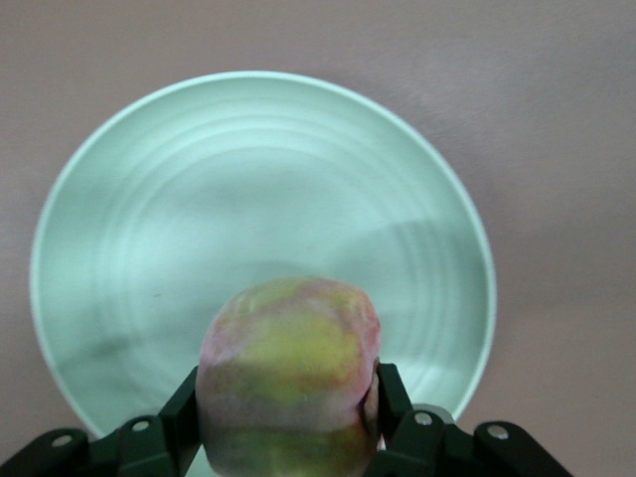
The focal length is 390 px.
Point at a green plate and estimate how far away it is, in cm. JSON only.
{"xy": [150, 199], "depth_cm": 19.9}
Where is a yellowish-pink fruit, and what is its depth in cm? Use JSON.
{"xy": [288, 389], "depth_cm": 11.2}
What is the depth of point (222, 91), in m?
0.178
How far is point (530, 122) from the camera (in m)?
0.190
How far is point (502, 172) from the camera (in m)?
0.196
